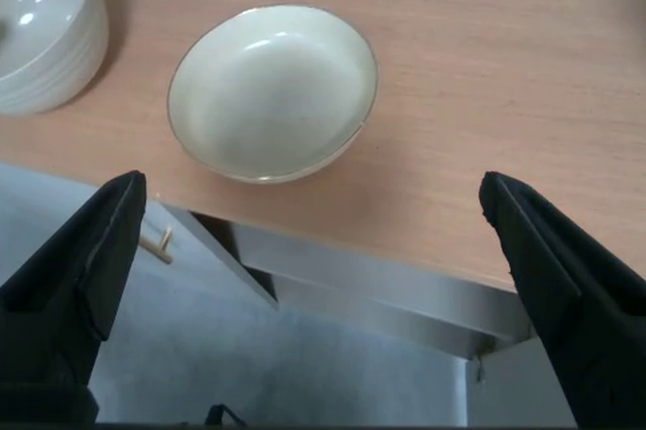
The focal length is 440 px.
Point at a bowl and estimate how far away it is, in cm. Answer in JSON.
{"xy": [275, 85], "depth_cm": 32.4}
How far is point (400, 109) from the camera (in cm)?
30.1
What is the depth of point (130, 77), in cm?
34.9
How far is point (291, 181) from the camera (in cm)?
28.7
